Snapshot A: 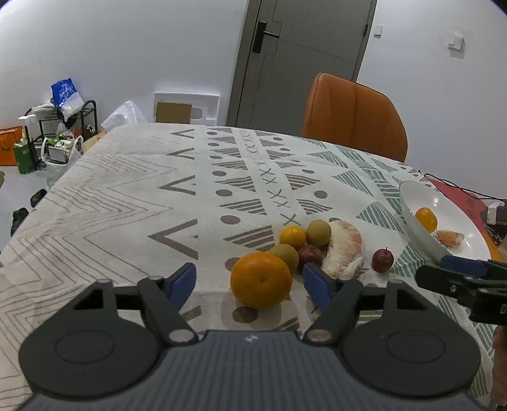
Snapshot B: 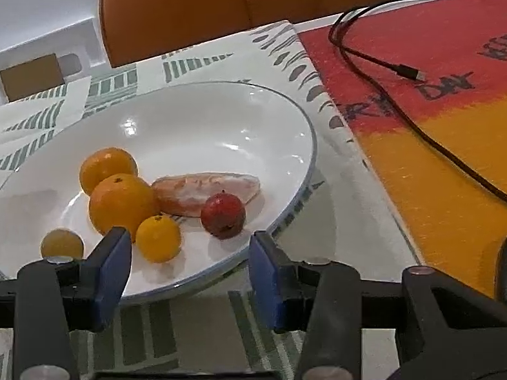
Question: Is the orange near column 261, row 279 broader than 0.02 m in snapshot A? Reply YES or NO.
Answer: YES

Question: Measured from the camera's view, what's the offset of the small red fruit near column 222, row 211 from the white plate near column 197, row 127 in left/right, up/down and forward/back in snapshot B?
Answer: 0.011 m to the right, 0.043 m down, 0.095 m back

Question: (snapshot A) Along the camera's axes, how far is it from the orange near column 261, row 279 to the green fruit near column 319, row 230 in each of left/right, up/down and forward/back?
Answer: 0.059 m to the right, 0.026 m up, 0.070 m forward

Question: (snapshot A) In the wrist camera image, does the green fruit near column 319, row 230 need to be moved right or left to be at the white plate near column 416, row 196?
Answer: right

